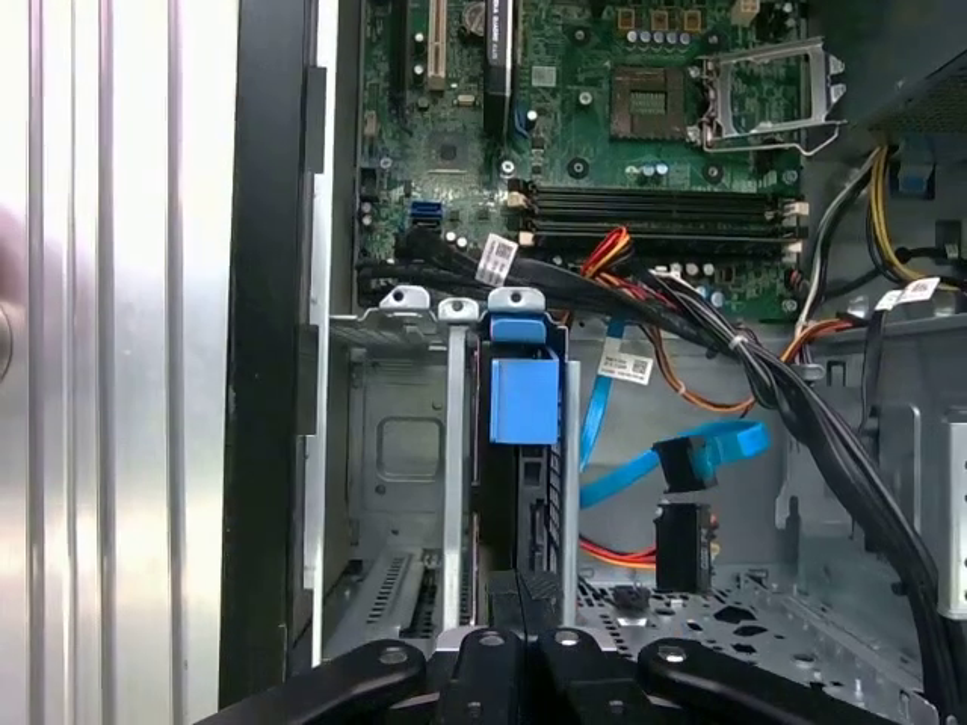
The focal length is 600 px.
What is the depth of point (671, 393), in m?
0.34
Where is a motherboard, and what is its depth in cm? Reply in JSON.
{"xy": [535, 121], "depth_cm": 32.2}
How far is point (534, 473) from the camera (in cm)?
18.9
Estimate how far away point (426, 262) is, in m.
0.28
